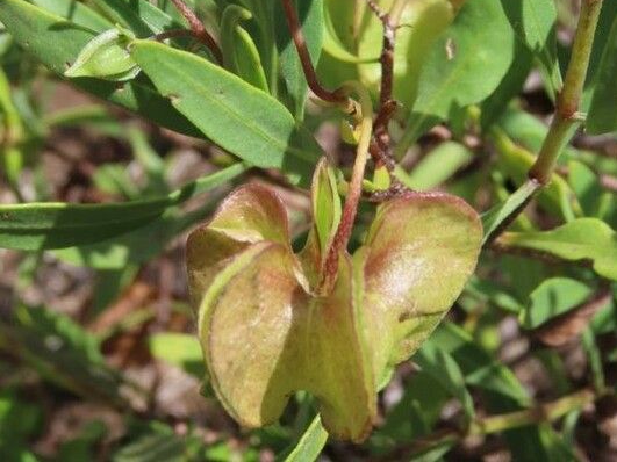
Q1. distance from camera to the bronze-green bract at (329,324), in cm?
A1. The depth is 18.7 cm.

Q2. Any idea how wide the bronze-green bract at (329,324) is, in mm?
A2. Looks like 31 mm.

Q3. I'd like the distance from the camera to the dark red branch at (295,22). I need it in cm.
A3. The depth is 20.8 cm.

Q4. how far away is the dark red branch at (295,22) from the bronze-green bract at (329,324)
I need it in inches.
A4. Best guess: 1.6 in.

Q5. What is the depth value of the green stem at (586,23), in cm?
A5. It's 19.7 cm away.

